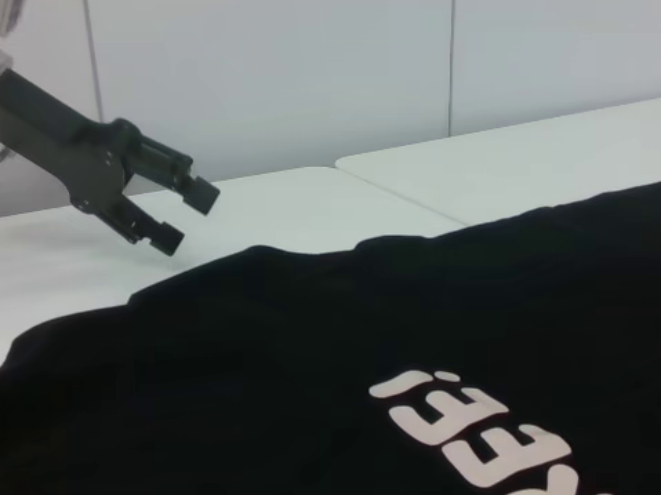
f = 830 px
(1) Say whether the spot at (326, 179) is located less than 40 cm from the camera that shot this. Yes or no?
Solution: no
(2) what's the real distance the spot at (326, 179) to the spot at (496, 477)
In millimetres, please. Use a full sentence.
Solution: Going straight from the spot at (326, 179) to the spot at (496, 477) covers 479 mm.
